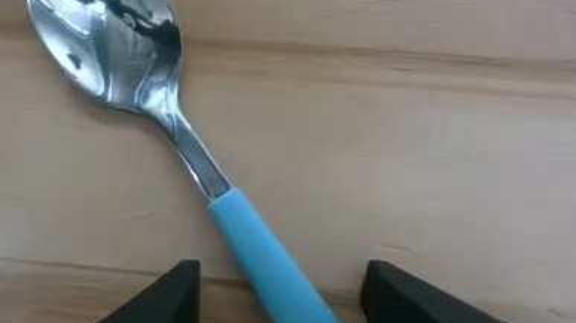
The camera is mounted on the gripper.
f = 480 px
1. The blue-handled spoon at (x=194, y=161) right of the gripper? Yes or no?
No.
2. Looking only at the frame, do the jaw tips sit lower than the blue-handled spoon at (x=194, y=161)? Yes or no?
Yes.
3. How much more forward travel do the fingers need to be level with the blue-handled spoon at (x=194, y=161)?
Approx. 7 mm.
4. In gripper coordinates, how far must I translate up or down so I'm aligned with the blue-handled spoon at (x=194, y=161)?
Up by 26 mm.
